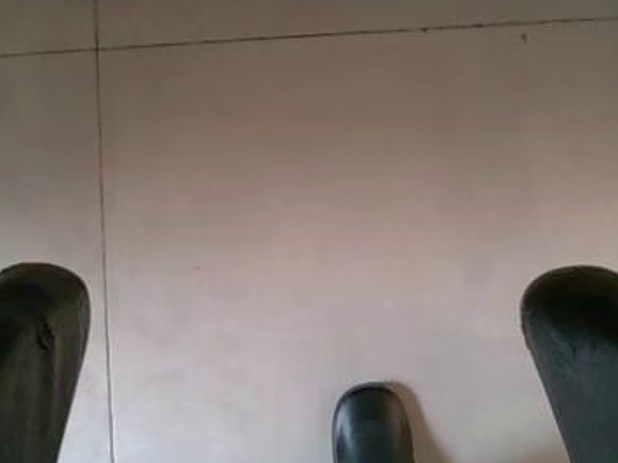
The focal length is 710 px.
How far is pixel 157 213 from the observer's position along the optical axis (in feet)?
2.03

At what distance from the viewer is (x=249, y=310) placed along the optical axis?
619 millimetres

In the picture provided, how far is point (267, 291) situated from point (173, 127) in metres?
0.17

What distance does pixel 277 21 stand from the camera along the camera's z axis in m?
0.63

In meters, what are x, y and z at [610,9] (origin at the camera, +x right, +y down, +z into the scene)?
(0.264, -0.195, 0.641)

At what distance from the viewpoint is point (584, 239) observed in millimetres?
631

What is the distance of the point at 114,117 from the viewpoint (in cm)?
61.9

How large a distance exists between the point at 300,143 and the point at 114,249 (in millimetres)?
189

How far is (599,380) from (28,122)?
2.013ft

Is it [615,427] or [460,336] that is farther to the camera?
[460,336]

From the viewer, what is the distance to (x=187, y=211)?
0.62m

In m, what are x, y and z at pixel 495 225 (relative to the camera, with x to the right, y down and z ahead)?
(0.162, -0.005, 0.628)

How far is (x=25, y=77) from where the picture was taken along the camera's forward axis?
2.026 ft

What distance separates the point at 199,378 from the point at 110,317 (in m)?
0.10

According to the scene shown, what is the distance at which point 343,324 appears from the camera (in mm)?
621

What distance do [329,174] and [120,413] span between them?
0.28 metres

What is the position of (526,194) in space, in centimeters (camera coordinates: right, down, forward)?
(19.0, -3.2, 63.0)

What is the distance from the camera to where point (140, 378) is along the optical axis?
614 millimetres

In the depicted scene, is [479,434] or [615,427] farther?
[479,434]

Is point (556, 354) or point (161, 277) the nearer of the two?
point (556, 354)

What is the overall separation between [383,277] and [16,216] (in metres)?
0.33
